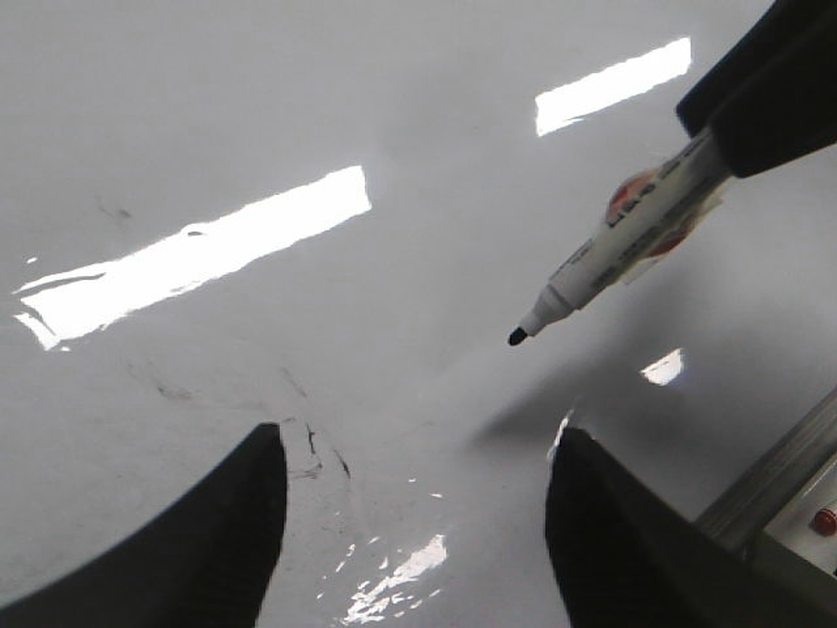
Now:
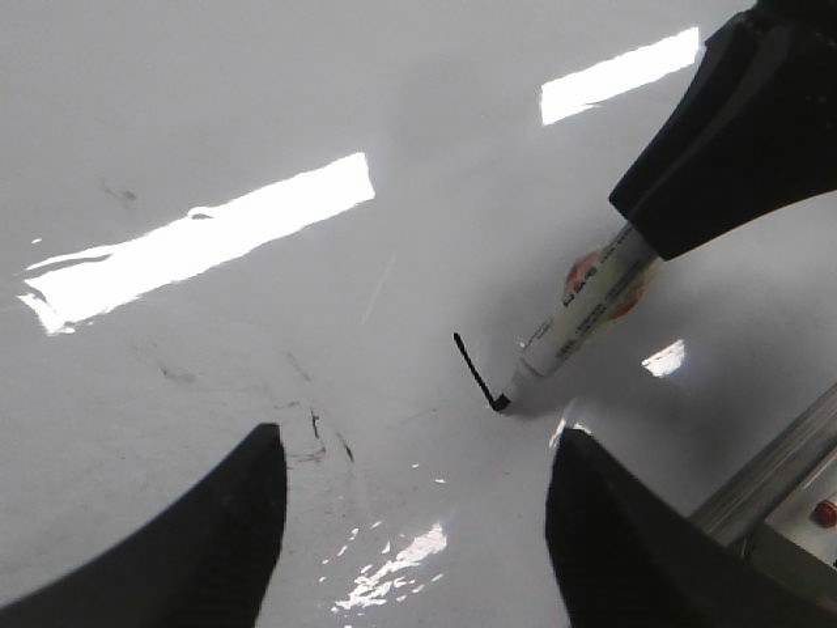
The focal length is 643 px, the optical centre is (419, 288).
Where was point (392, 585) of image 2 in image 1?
[390, 601]
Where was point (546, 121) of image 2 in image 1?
[540, 133]
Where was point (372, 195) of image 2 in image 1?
[368, 208]
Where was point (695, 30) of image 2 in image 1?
[685, 41]
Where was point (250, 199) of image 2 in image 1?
[245, 215]
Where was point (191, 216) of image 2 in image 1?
[186, 233]
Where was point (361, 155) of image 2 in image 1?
[358, 167]
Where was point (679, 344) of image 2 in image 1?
[677, 353]
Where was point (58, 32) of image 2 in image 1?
[53, 51]
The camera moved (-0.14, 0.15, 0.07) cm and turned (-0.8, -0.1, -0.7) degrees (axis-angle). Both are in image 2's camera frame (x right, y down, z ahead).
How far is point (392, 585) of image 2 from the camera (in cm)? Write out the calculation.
In image 1: (390, 601)
Lens distortion: small
Without the rotation = (390, 601) rotated by (0.8, 0.1, 0.7) degrees = (388, 590)
Parallax in y = 590 − 585 = 5 px, too small to triangulate
Estimated depth ≈ 21.4 cm
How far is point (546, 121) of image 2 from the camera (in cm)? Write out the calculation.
In image 1: (540, 133)
Lens distortion: small
Without the rotation = (540, 133) rotated by (0.8, 0.1, 0.7) degrees = (544, 125)
Parallax in y = 125 − 121 = 4 px, too small to triangulate
Estimated depth ≈ 32.8 cm
